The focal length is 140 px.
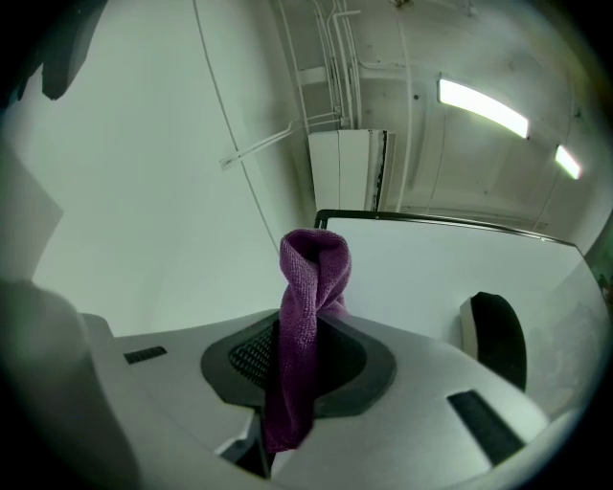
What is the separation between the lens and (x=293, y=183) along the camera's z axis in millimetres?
1528

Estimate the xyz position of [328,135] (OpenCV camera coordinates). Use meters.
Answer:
(0.197, -0.907, 1.058)

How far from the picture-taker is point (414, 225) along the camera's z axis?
0.198 metres

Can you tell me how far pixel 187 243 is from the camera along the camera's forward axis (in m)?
0.412

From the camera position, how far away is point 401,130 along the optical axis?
47.52 inches

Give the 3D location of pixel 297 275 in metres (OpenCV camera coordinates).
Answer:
(-0.005, 0.022, 0.095)

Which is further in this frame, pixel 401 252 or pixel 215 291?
pixel 215 291

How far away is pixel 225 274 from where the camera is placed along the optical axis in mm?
587

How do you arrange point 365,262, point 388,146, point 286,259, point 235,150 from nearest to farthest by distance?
1. point 286,259
2. point 365,262
3. point 235,150
4. point 388,146

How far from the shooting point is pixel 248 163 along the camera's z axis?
693mm

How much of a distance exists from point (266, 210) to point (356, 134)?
965 mm

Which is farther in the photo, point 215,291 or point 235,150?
point 235,150

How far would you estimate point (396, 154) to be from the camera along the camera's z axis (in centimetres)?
113.4

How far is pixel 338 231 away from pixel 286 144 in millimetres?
1447

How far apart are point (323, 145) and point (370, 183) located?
58.8 cm

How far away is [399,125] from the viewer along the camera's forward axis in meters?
1.180

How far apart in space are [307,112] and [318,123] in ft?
0.534
